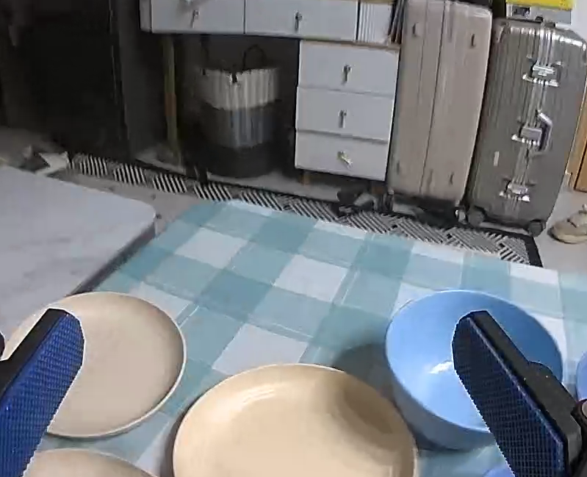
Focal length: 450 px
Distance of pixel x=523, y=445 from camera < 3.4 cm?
no
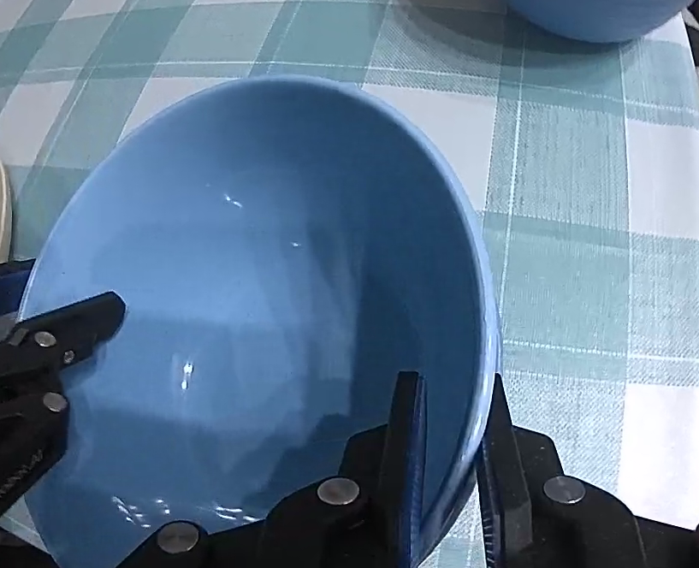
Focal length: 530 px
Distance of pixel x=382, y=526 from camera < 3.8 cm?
no
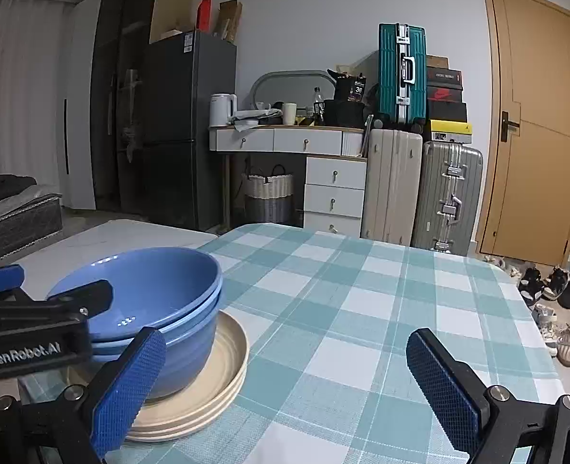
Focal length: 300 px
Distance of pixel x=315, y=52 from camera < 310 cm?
yes
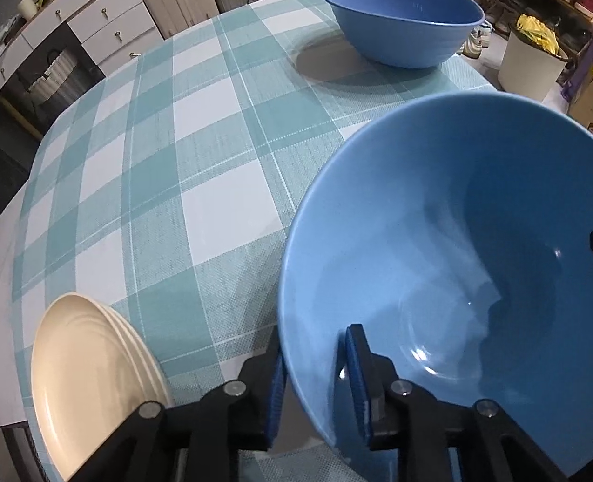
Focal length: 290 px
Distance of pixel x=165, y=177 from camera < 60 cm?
yes
